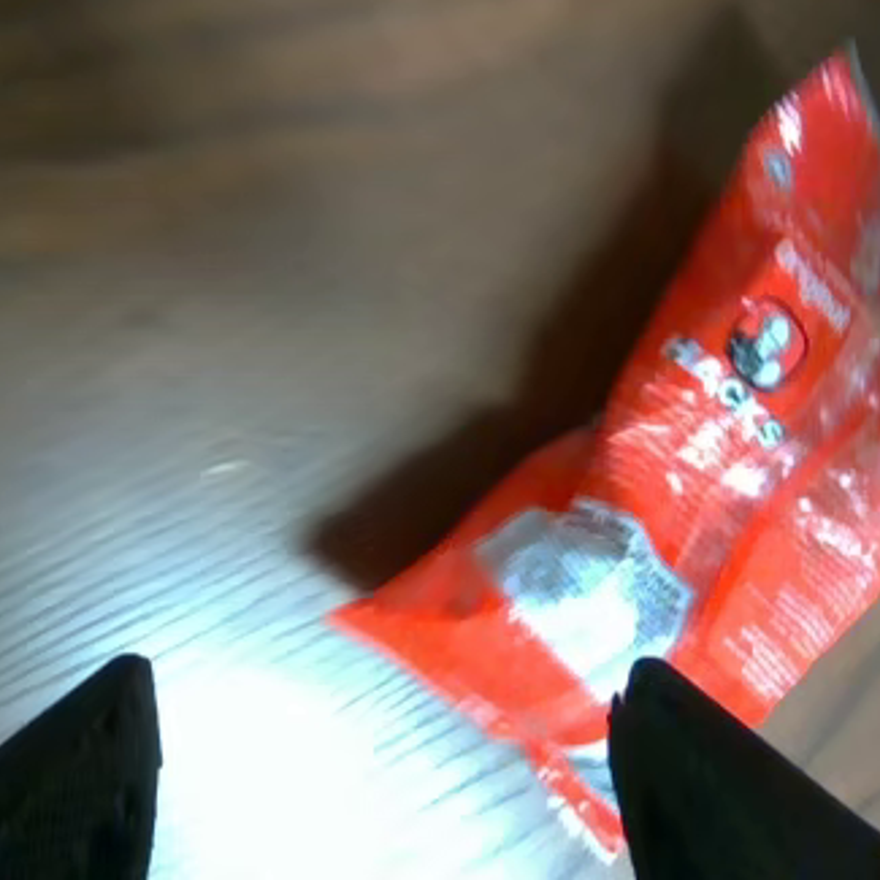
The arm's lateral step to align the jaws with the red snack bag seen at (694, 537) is 62 mm right.
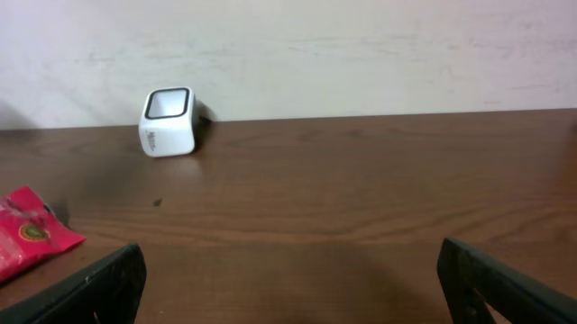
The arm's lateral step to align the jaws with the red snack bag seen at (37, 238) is 269 mm left.
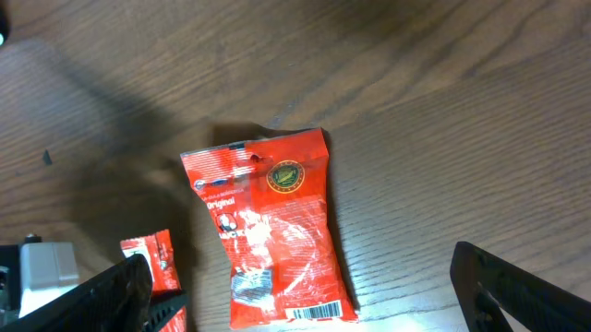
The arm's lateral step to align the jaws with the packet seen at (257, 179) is 28 mm left.
